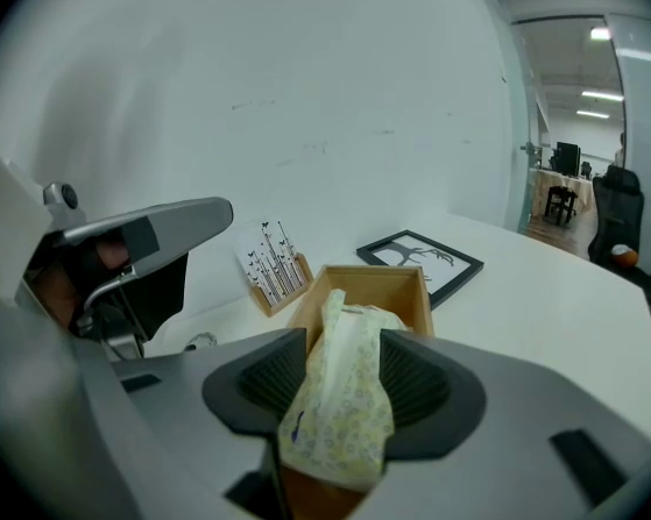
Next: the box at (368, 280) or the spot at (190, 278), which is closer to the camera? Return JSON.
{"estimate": "box at (368, 280)"}
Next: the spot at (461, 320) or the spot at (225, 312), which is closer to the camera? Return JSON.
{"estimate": "spot at (461, 320)"}
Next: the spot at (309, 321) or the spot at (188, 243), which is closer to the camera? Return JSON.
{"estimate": "spot at (188, 243)"}
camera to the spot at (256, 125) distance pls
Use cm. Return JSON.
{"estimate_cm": 21.3}
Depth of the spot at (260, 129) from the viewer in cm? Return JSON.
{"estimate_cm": 21.8}
